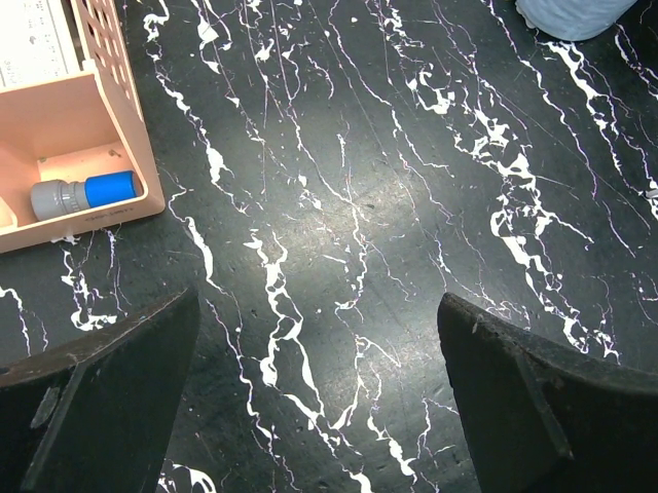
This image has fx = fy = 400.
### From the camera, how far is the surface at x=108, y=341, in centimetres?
9.4

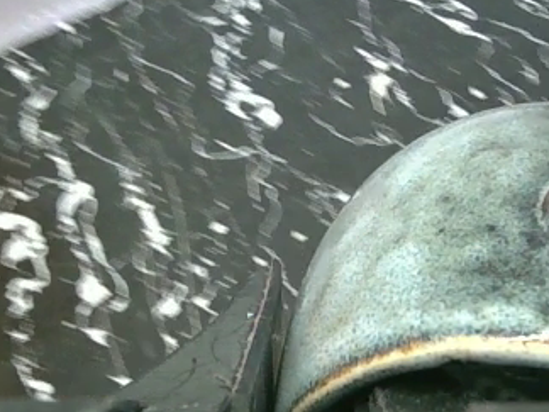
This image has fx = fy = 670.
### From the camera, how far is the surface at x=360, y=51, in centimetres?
47.0

